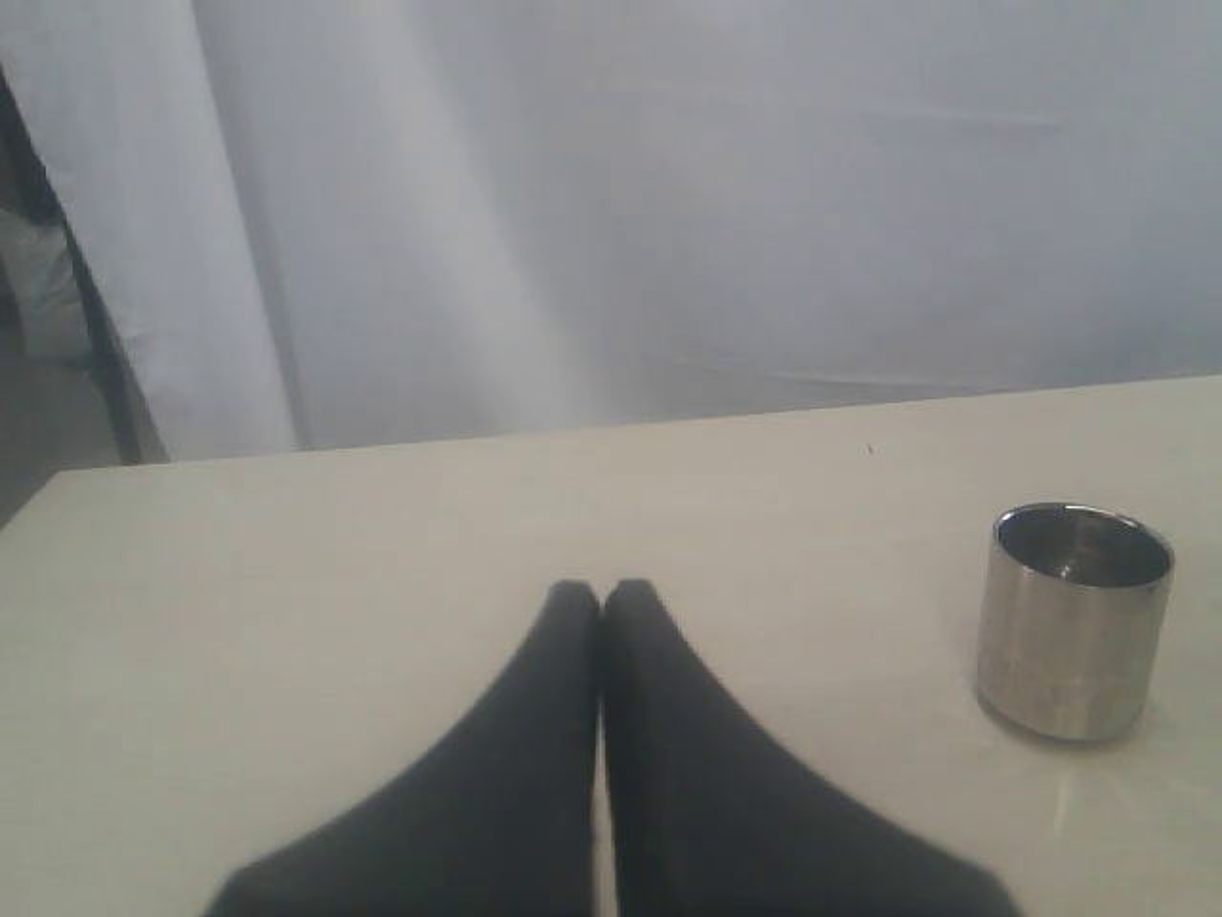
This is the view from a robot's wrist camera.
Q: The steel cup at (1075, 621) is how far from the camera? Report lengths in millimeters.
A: Around 363 mm
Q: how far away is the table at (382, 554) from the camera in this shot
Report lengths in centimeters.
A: Around 57.3 cm
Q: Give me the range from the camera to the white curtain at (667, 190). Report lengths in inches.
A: Around 32.6 in
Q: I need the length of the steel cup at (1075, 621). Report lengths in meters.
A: Around 0.097 m
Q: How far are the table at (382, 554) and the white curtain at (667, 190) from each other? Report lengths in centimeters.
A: Around 42.5 cm
